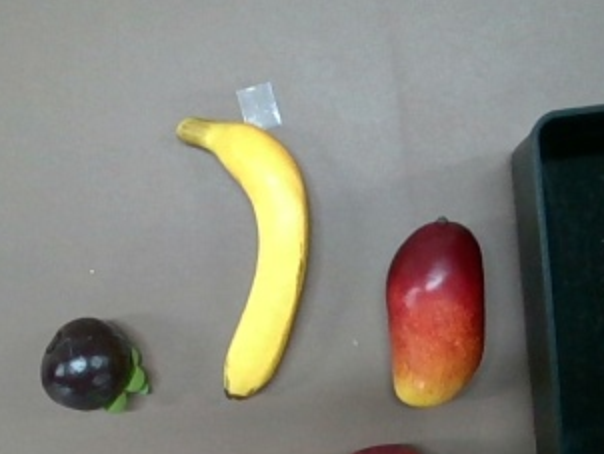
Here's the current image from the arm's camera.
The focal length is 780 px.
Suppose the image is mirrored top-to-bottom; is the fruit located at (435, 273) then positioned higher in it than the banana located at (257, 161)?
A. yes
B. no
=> A
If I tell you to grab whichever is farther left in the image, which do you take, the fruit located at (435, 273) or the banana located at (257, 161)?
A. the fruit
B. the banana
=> B
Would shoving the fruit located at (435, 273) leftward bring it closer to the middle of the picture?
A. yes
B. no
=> A
